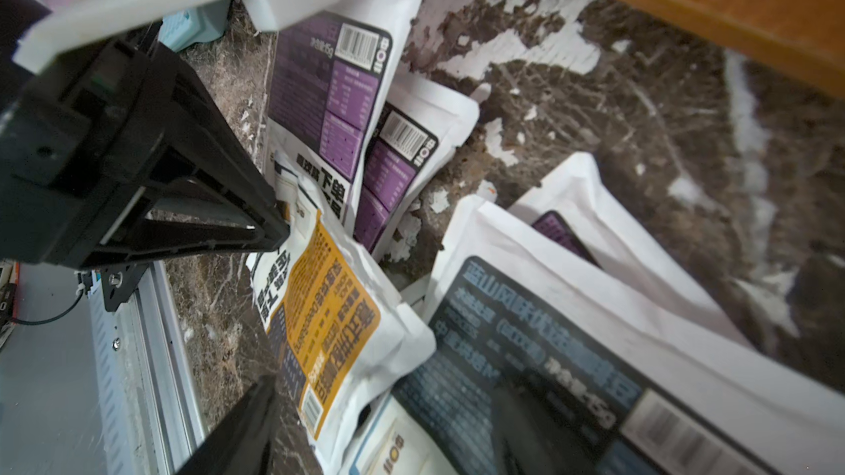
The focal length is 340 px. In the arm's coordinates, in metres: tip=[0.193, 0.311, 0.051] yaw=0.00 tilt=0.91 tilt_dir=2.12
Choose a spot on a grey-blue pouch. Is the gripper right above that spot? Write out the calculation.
Grey-blue pouch: at (529, 360)
Spot straight below the gripper: (415, 383)
Offset right in the picture ≈ 0.036 m
Offset up in the picture ≈ 0.010 m
Picture right, in the arm's axes = (cos(yaw), sin(yaw)) = (cos(0.00), sin(0.00)) = (1.000, 0.000)
Picture up, in the arm's axes = (-sin(yaw), cos(yaw)) = (0.000, 1.000)
Move = offset right × picture right + offset up × picture up = 0.036 × (1.000, 0.000) + 0.010 × (0.000, 1.000) = (0.036, 0.010) m
Target = tip + move = (0.193, 0.311) + (0.036, 0.010) = (0.229, 0.321) m
Distance to move = √(0.036² + 0.010²) = 0.037 m
Lined up (within 0.02 m)? 0.037 ≥ 0.02, so no
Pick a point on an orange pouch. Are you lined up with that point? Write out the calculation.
Orange pouch: at (326, 313)
Spot straight below the gripper: (415, 383)
Offset right in the picture ≈ -0.031 m
Offset up in the picture ≈ 0.020 m
Picture right, in the arm's axes = (cos(yaw), sin(yaw)) = (cos(0.00), sin(0.00)) = (1.000, 0.000)
Picture up, in the arm's axes = (-sin(yaw), cos(yaw)) = (0.000, 1.000)
Move = offset right × picture right + offset up × picture up = -0.031 × (1.000, 0.000) + 0.020 × (0.000, 1.000) = (-0.031, 0.020) m
Target = tip + move = (0.193, 0.311) + (-0.031, 0.020) = (0.162, 0.331) m
Distance to move = √((-0.031)² + 0.020²) = 0.037 m
Lined up (within 0.02 m)? 0.037 ≥ 0.02, so no
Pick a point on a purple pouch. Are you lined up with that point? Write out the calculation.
Purple pouch: at (321, 100)
Spot straight below the gripper: (415, 383)
Offset right in the picture ≈ -0.034 m
Offset up in the picture ≈ 0.100 m
Picture right, in the arm's axes = (cos(yaw), sin(yaw)) = (cos(0.00), sin(0.00)) = (1.000, 0.000)
Picture up, in the arm's axes = (-sin(yaw), cos(yaw)) = (0.000, 1.000)
Move = offset right × picture right + offset up × picture up = -0.034 × (1.000, 0.000) + 0.100 × (0.000, 1.000) = (-0.034, 0.100) m
Target = tip + move = (0.193, 0.311) + (-0.034, 0.100) = (0.159, 0.411) m
Distance to move = √((-0.034)² + 0.100²) = 0.106 m
Lined up (within 0.02 m)? 0.106 ≥ 0.02, so no
